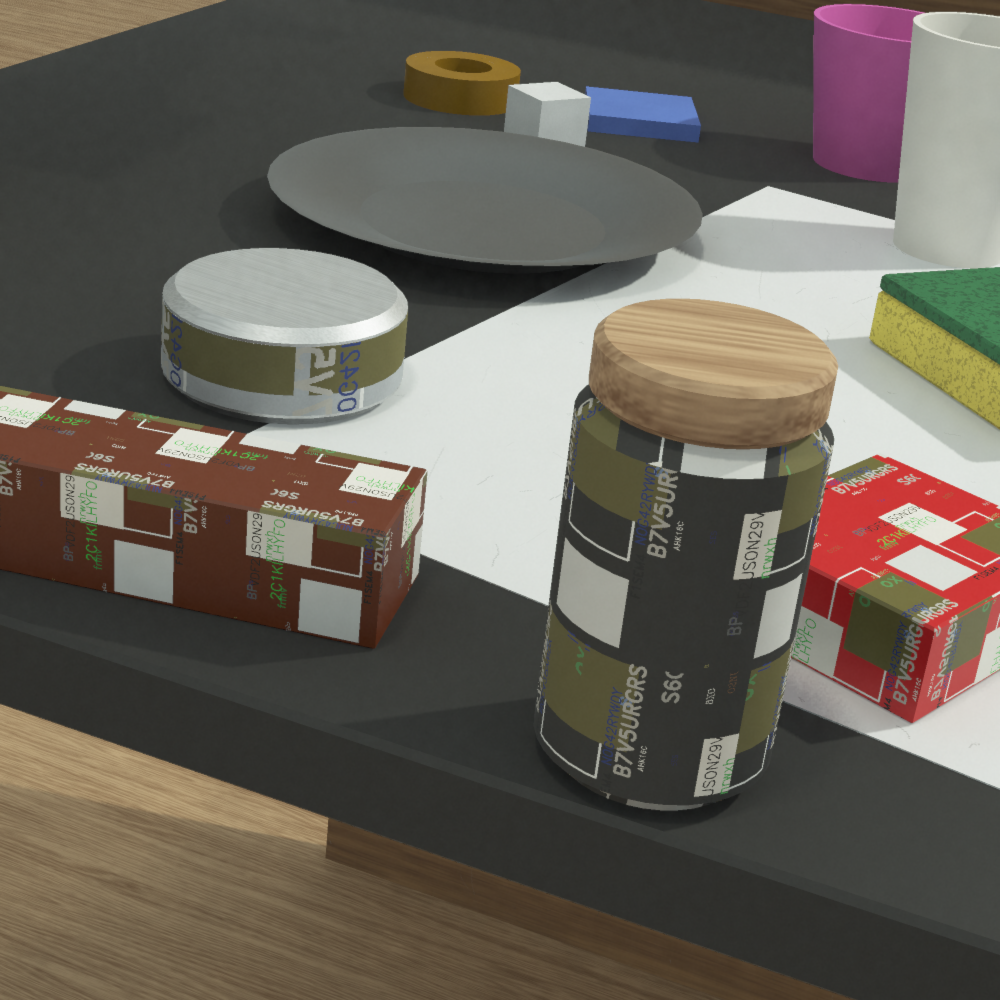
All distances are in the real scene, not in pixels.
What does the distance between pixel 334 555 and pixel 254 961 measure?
1260 mm

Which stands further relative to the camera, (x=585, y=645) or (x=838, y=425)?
(x=838, y=425)

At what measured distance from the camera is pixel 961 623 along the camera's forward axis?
19.17 inches

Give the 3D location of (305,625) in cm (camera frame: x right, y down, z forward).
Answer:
(-5.3, 3.4, 49.9)

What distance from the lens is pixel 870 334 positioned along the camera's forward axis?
740 mm

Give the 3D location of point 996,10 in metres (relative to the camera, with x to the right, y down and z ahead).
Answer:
(0.341, -0.337, 1.259)

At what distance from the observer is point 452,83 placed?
0.98m

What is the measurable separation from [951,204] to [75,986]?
1.13 meters

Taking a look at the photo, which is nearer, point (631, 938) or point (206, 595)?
point (206, 595)

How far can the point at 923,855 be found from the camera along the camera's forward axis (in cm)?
44.0

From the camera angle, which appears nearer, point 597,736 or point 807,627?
point 597,736

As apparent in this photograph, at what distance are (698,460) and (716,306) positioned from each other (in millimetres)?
53

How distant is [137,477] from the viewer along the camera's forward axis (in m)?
0.50

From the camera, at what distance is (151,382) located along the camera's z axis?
639 millimetres

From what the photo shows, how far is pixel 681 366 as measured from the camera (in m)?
0.40

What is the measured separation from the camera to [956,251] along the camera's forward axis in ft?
2.75

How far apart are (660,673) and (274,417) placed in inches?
9.14
